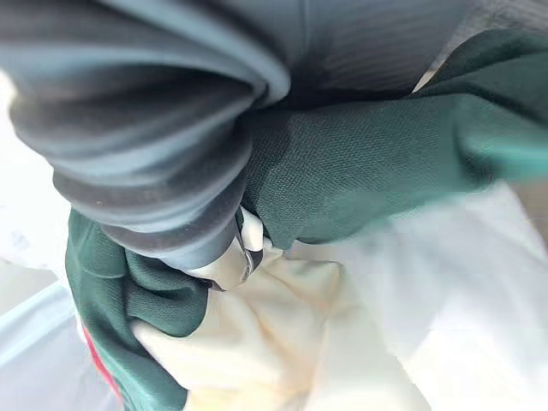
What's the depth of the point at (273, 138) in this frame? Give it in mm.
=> about 70 millimetres
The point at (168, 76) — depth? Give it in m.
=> about 0.040 metres
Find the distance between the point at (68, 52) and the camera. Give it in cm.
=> about 3.1 centimetres
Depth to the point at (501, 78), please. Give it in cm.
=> about 7.3 centimetres
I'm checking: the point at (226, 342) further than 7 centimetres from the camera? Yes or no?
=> yes
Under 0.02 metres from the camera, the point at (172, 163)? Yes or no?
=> no
